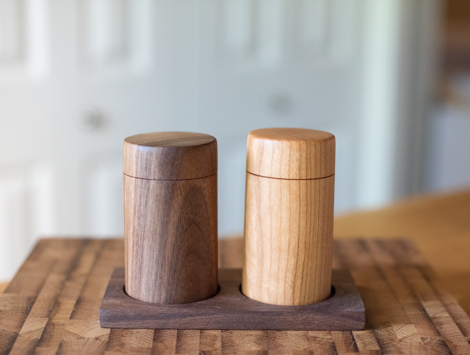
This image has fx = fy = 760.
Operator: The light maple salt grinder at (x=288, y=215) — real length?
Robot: It measures roughly 106 millimeters.
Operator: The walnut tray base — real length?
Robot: It measures roughly 159 millimeters.
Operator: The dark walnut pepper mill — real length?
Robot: It measures roughly 102 millimeters.
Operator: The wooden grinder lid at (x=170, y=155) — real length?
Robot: It measures roughly 54 millimeters.
